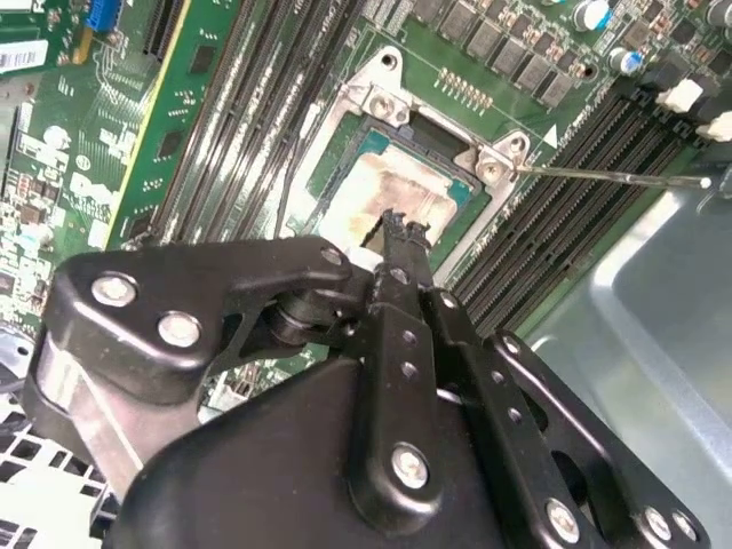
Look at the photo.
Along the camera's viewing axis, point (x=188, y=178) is 17.0 cm out.
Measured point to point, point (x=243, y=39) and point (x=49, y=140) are 8.2 cm apart.
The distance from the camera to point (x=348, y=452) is 6.7 cm.
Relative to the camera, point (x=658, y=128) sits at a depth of 16.1 cm.
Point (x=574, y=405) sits 10.5 cm from the camera.
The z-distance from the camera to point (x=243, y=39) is 14.7 cm.
